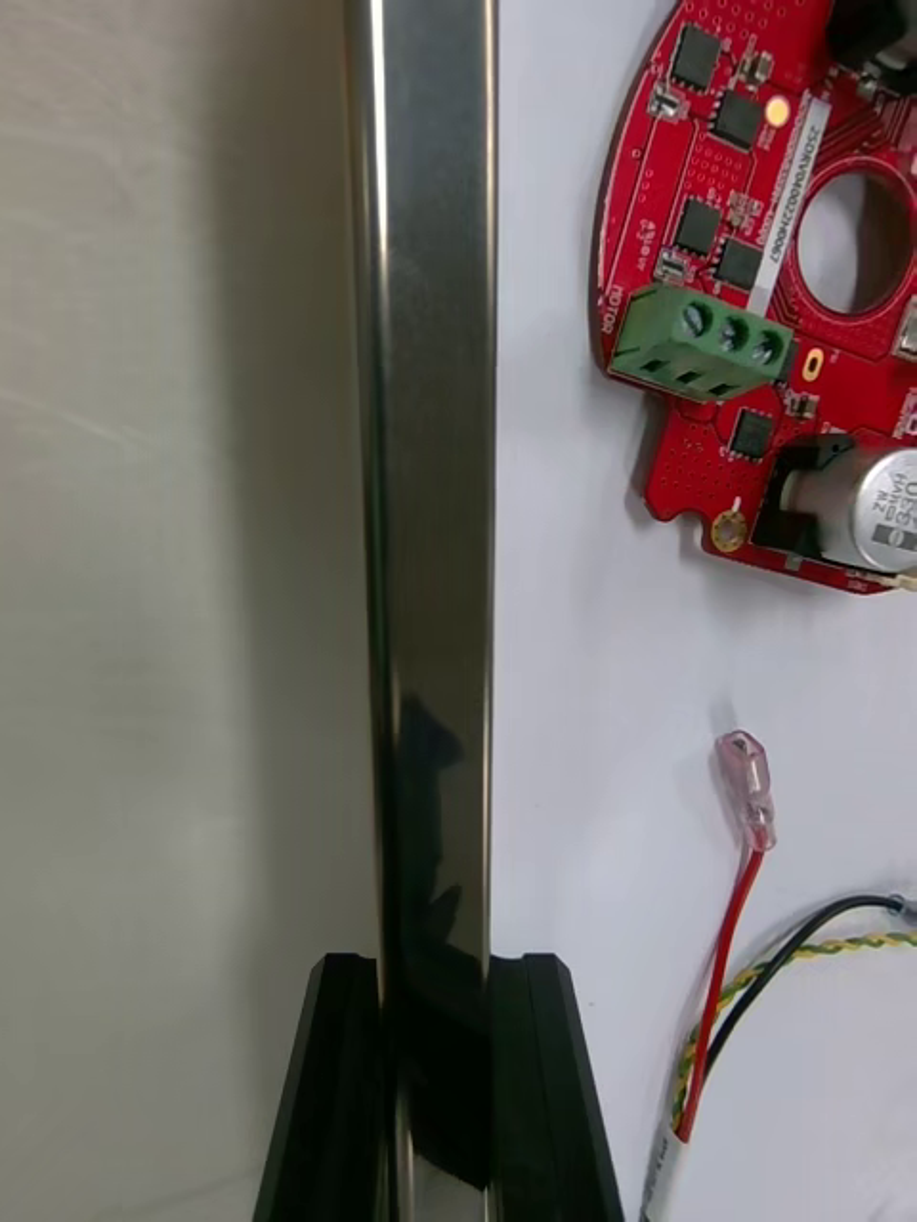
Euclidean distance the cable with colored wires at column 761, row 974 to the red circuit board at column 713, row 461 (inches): 4.9
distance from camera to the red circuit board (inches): 5.2
